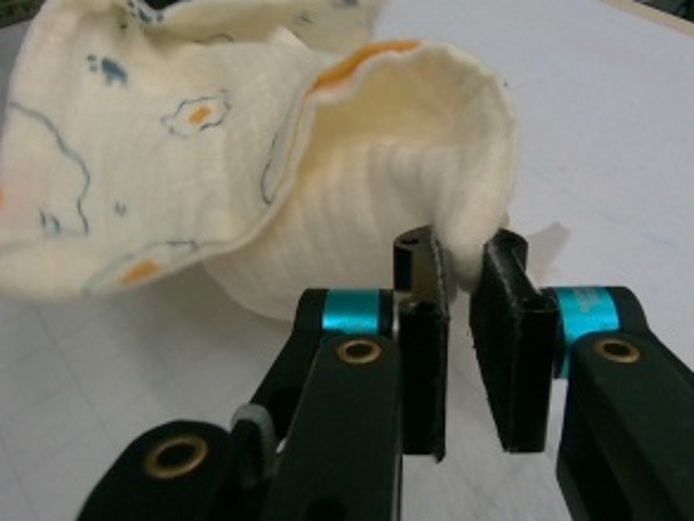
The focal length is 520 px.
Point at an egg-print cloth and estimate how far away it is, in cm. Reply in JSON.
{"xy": [230, 166], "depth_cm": 12.3}
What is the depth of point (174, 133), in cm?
12.1
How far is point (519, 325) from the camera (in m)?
0.076
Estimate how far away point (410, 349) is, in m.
0.078
